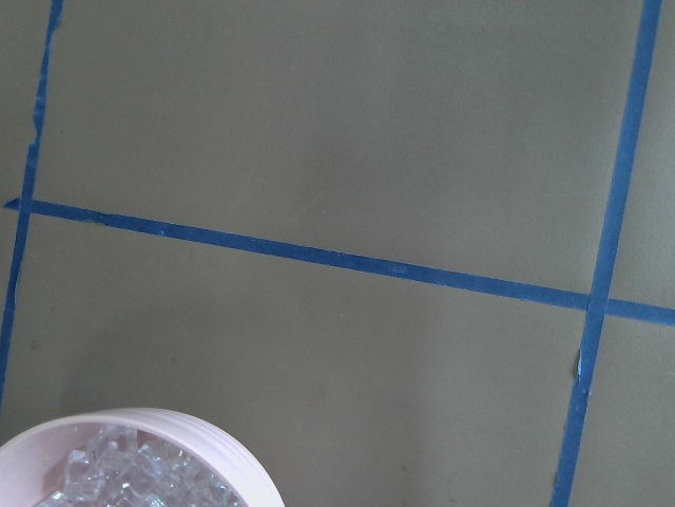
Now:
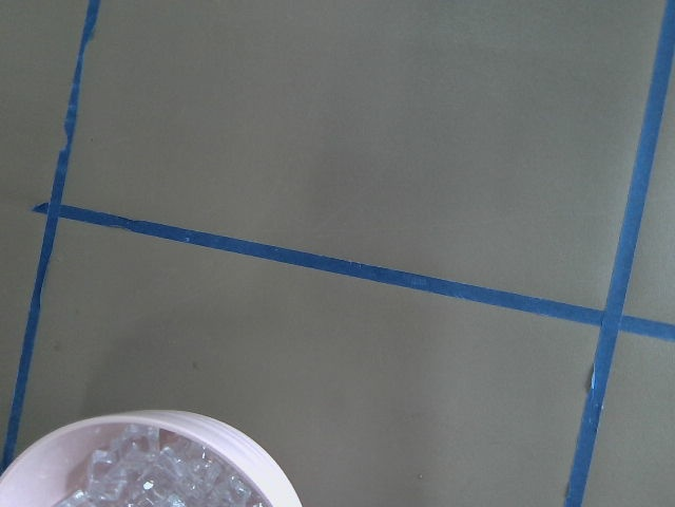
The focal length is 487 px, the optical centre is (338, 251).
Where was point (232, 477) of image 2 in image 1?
[212, 475]
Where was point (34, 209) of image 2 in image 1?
[5, 206]
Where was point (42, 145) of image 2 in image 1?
[11, 139]
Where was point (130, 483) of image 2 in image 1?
[108, 483]
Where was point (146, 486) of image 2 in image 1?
[123, 486]
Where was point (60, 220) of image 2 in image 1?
[32, 216]
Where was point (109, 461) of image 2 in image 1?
[86, 461]
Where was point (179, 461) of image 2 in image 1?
[158, 459]
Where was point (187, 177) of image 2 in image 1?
[159, 168]
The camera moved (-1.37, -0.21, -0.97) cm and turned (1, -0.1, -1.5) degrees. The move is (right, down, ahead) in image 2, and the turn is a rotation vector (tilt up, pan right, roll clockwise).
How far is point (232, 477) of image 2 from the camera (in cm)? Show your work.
In image 1: (212, 475)
Lens distortion: small
Corrected for the turn = (212, 475) rotated by (-1, 0.1, 1.5) degrees = (206, 482)
Parallax in x = 206 - 232 = -26 px
Pixels from centre = 206 - 338 = -132 px
Depth = (focal length × move right - pixels from centre × move ahead) / parallax = (487 × (-1.37) - (-132) × (-0.97)) / (-26) = (-667.19 - 128.04) / (-26) = -795.23 / (-26) = 30.6 cm
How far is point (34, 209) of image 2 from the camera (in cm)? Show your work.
In image 1: (5, 206)
Lens distortion: small
Corrected for the turn = (5, 206) rotated by (-1, 0.1, 1.5) degrees = (8, 206)
Parallax in x = 8 - 34 = -26 px
Pixels from centre = 8 - 338 = -330 px
Depth = (focal length × move right - pixels from centre × move ahead) / parallax = (487 × (-1.37) - (-330) × (-0.97)) / (-26) = (-667.19 - 320.1) / (-26) = -987.29 / (-26) = 38.0 cm
